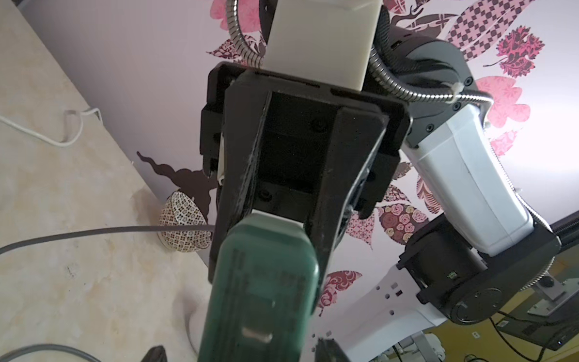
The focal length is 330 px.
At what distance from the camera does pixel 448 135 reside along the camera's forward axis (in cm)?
29.2

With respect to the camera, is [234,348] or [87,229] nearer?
[234,348]

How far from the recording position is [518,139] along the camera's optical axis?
2.469ft

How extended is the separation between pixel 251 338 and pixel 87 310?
0.365 m

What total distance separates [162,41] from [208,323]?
66.6 cm

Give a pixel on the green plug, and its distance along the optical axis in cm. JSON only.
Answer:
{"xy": [255, 299], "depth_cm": 8.5}

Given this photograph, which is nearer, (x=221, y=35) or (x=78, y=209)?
(x=78, y=209)

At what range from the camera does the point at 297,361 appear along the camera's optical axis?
8.9 cm

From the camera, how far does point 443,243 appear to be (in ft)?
1.334

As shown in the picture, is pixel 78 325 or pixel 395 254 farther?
pixel 395 254

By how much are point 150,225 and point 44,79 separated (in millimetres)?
297

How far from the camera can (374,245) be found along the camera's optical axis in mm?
796

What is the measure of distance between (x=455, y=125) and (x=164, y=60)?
0.559 metres

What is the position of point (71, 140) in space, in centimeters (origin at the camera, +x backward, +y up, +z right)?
(-47.7, 6.2, -35.4)

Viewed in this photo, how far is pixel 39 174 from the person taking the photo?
0.381 meters

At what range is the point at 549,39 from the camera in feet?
2.290

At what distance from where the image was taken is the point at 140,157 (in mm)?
684

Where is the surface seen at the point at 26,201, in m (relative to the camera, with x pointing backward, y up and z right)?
(-0.343, -0.023, -0.314)
